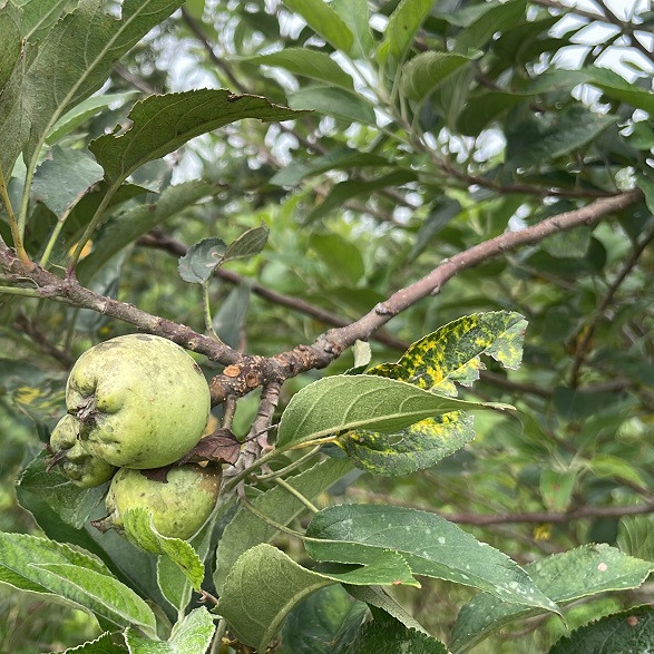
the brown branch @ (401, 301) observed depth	0.38 metres
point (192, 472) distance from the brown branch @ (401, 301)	0.14 metres
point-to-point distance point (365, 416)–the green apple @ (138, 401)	0.07 metres
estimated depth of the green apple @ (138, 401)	0.28 metres
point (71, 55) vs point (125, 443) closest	point (125, 443)
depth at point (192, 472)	0.29 metres
